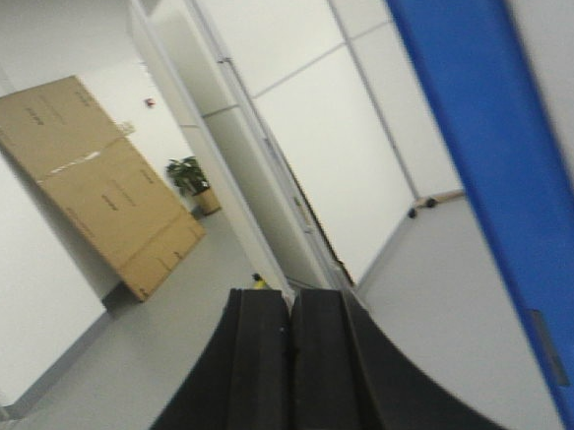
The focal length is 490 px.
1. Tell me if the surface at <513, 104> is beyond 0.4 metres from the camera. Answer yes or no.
no
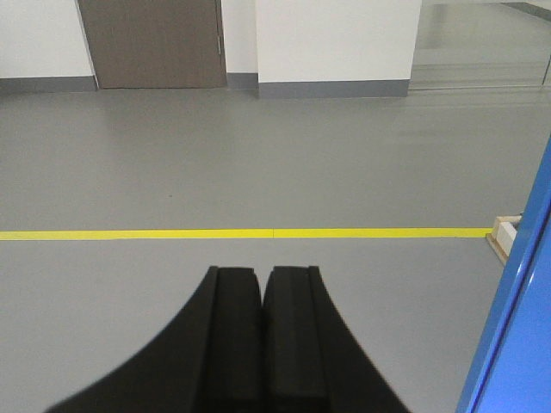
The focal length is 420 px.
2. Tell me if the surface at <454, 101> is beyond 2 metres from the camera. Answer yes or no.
yes
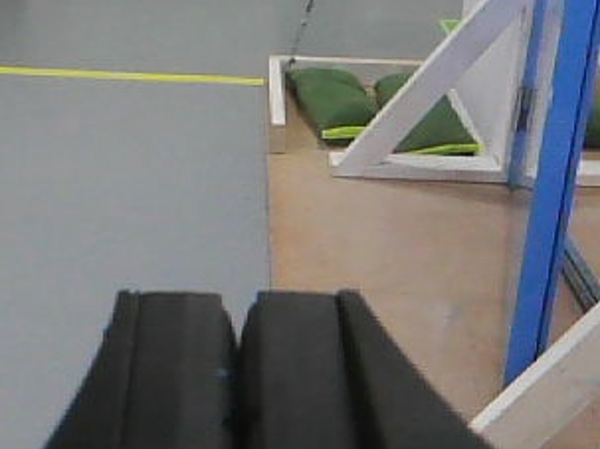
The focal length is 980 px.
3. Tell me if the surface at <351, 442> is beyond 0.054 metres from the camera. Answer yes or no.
yes
